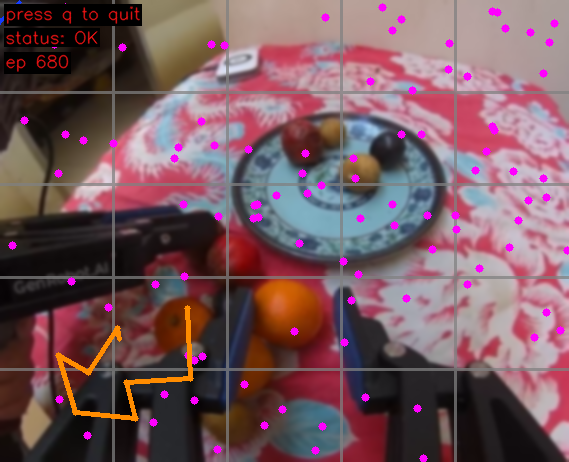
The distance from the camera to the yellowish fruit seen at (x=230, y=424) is 103 mm.
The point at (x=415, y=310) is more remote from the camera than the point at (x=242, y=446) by 30 mm.
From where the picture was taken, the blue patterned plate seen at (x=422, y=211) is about 166 mm away.
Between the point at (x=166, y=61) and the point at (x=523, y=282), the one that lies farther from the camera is the point at (x=166, y=61).
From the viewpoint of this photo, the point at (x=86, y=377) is 137 mm away.
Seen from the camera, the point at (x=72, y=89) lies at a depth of 1888 mm.
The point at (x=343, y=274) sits 161 mm from the camera.
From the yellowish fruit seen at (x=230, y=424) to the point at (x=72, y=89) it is 2988 mm.
